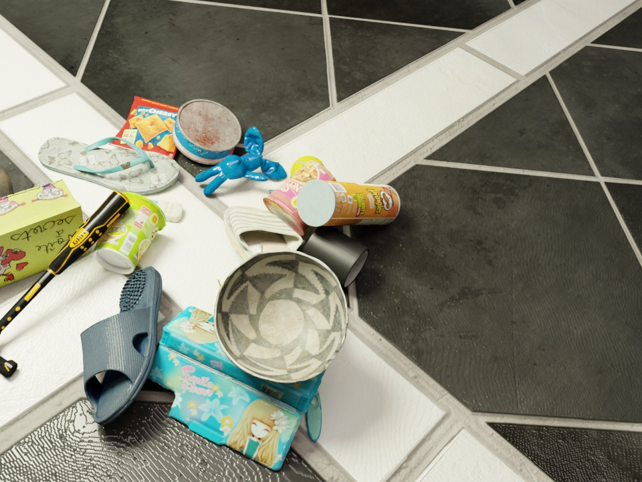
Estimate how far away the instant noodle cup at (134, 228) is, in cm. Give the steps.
Edges: (148, 198), (112, 272)
Actual size ≈ 13.4 cm
Size in the image = √((148 − 112)² + (272 − 198)²) = 82 px
Focal length ≈ 610 px
Distance from the camera = focal length × actual size / size in the image = 610 × 13.4 / 82 = 99.7 cm
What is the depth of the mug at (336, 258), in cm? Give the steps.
Edges: (311, 233), (358, 274)
Actual size ≈ 10.6 cm
Size in the image = √((358 − 311)² + (274 − 233)²) = 62 px
Distance from the camera = focal length × actual size / size in the image = 610 × 10.6 / 62 = 104.3 cm
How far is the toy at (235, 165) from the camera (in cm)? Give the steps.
Edges: (195, 180), (262, 136)
Actual size ≈ 15.0 cm
Size in the image = √((262 − 195)² + (180 − 136)²) = 80 px
Distance from the camera = focal length × actual size / size in the image = 610 × 15.0 / 80 = 114.4 cm
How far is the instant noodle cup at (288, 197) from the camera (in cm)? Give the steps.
Edges: (325, 167), (281, 220)
Actual size ≈ 12.1 cm
Size in the image = √((325 − 281)² + (220 − 167)²) = 69 px
Distance from the camera = focal length × actual size / size in the image = 610 × 12.1 / 69 = 107.0 cm
